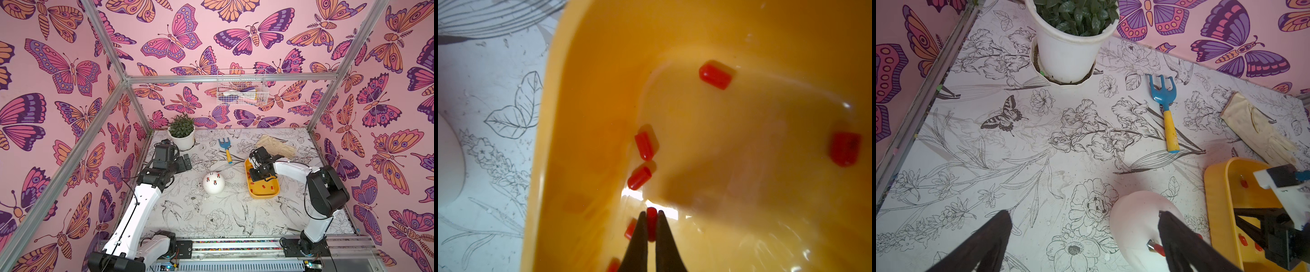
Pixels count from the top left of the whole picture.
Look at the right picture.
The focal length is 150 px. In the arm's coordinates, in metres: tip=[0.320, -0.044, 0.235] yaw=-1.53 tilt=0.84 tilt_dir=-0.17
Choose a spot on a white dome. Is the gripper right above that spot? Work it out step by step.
White dome: pixel (1134, 217)
Where the gripper would land: (1060, 201)
Error right in the image ≈ 0.106 m
Error up in the image ≈ -0.019 m
Image right, in the arm's axes = (cos(yaw), sin(yaw)) = (cos(-1.53), sin(-1.53)) = (0.041, -0.999)
Image up, in the arm's axes = (-sin(yaw), cos(yaw)) = (0.999, 0.041)
Move = error right · image right + error up · image up = 0.106 · (0.041, -0.999) + (-0.019) · (0.999, 0.041) = (-0.015, -0.107) m
New position = tip + move = (0.320, -0.044) + (-0.015, -0.107) = (0.305, -0.151) m
Length of the move = √((-0.015)² + (-0.107)²) = 0.108 m
Lined up (within 0.02 m)? 0.108 ≥ 0.02, so no
